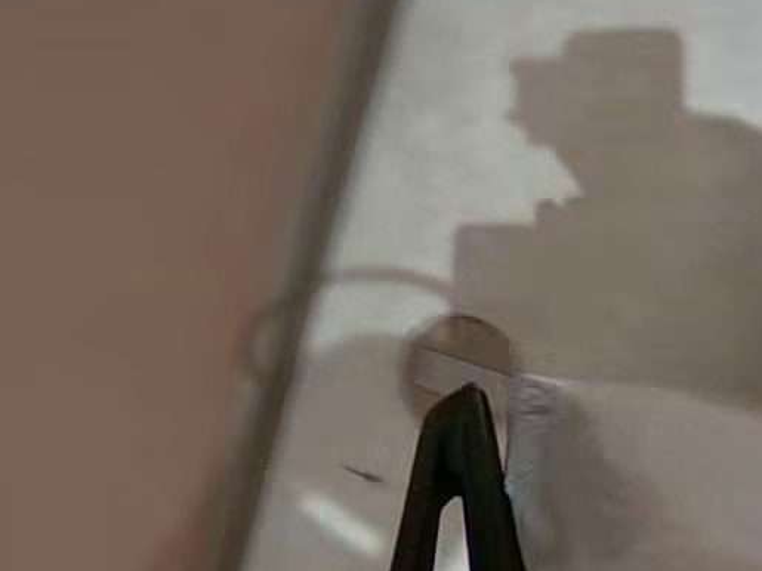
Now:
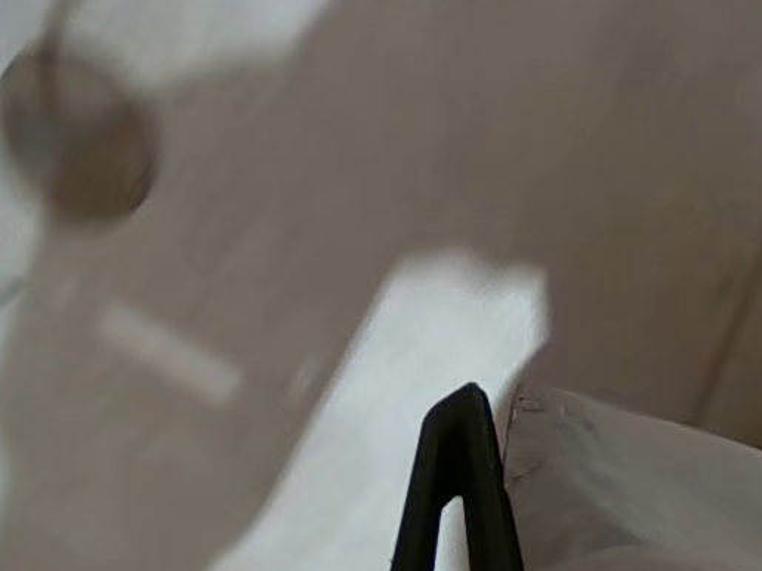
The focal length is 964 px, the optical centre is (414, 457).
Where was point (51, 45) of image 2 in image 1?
[454, 312]
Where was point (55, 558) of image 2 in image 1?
out of view
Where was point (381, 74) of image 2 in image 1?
[679, 361]
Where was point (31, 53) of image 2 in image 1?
[447, 324]
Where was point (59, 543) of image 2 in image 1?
out of view
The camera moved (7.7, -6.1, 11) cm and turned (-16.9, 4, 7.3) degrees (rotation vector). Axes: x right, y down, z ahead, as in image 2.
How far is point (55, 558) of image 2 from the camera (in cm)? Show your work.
Same point in image 1: out of view, so can't triangulate
Estimated depth ≈ 38.1 cm
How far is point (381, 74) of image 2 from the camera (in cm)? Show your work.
Same point in image 1: (679, 361)
Lens distortion: small
Without the rotation = (679, 361) rotated by (16.9, -4, -7.3) degrees = (592, 29)
Parallax in x = 592 - 381 = 211 px
Pixels from centre = 592 - 414 = 178 px
Depth = (focal length × move right - pixels from centre × move ahead) / parallax = (964 × 7.7 - 178 × 11) / 211 = (7422.8 - 1958) / 211 = 5464.8 / 211 = 25.9 cm
